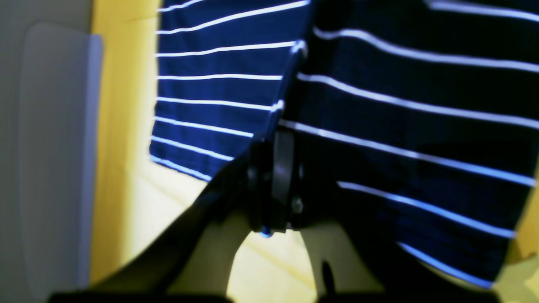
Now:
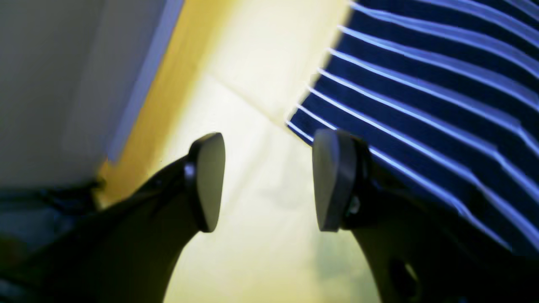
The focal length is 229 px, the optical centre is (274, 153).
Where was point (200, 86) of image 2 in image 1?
[135, 191]
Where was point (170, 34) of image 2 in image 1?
[99, 142]
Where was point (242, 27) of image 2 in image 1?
[147, 117]
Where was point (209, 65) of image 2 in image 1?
[135, 166]
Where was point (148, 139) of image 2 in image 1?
[113, 259]
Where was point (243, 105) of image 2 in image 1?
[175, 205]
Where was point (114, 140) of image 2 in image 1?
[90, 264]
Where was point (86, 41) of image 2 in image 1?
[13, 186]
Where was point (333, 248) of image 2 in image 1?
out of view
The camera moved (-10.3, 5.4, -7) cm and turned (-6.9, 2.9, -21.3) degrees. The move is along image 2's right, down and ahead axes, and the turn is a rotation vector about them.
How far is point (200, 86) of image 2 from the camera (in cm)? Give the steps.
Same point in image 1: (135, 191)
Lens distortion: small
Without the rotation = (135, 191) rotated by (6.9, -2.9, 21.3) degrees = (119, 108)
Disparity in x = 119 - 200 = -81 px
Pixels from centre = 119 - 274 = -155 px
Depth = (focal length * move right - pixels from centre * move ahead) / disparity = (229 * (-10.3) - (-155) * (-7)) / (-81) = (-2358.7 - 1085) / (-81) = -3443.7 / (-81) = 42.5 cm
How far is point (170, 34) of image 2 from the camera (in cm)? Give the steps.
Same point in image 1: (99, 142)
Lens distortion: small
Without the rotation = (99, 142) rotated by (6.9, -2.9, 21.3) degrees = (97, 44)
Disparity in x = 97 - 170 = -73 px
Pixels from centre = 97 - 274 = -177 px
Depth = (focal length * move right - pixels from centre * move ahead) / disparity = (229 * (-10.3) - (-177) * (-7)) / (-73) = (-2358.7 - 1239) / (-73) = -3597.7 / (-73) = 49.3 cm
